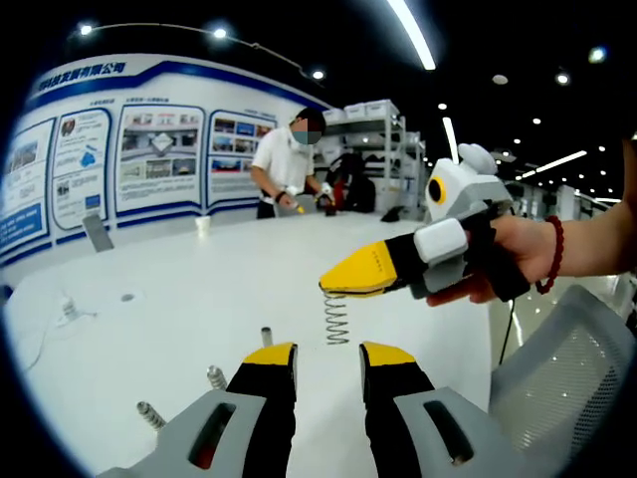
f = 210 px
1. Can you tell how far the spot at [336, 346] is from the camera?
about 0.27 m
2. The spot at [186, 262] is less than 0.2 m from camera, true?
no
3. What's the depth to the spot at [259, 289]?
about 0.42 m
